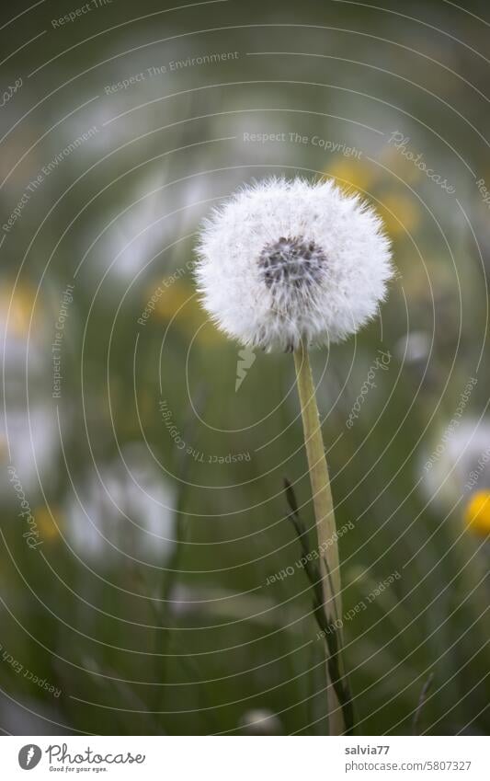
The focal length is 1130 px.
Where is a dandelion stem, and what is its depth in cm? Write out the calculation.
Pixel: (322, 516)
Opposite edges: (302, 345), (341, 734)
Span in pixels = √((341 - 302)² + (734 - 345)²) = 391 px
True span ≈ 9.5 cm
Depth = focal length × true span / span in pixels = 1130 × 9.5 / 391 = 27.5 cm
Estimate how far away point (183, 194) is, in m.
0.351
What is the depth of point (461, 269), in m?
0.352
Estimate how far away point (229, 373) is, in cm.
34.9
